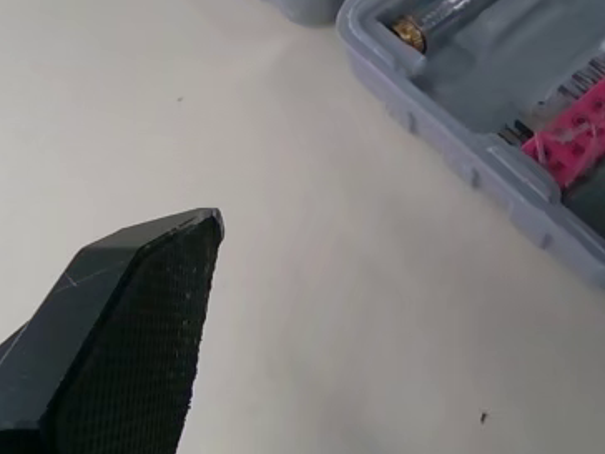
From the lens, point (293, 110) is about 0.208 metres away.
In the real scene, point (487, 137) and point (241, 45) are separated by 0.097 metres, point to point.
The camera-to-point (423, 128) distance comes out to 0.182 metres.
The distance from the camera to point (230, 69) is 0.220 metres.
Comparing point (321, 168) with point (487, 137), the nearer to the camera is point (487, 137).
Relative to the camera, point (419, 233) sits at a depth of 0.183 metres.
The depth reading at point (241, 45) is 0.224 metres.
